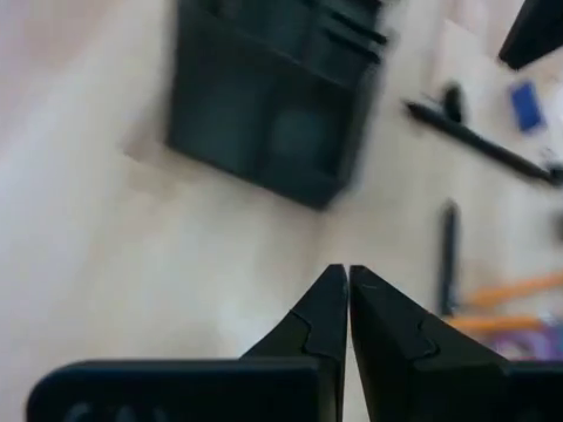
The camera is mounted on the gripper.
Query: Tell me the distance between the camera and point (169, 185).
Options: 20.9 centimetres | 44.4 centimetres
Result: 20.9 centimetres
Query: Is point (101, 307) farther from the camera than point (452, 96)?
Options: No | Yes
Result: No
Query: how far is point (171, 87) from point (157, 291) in real life
Options: 17.5 centimetres | 9.8 centimetres | 31.3 centimetres
Result: 9.8 centimetres
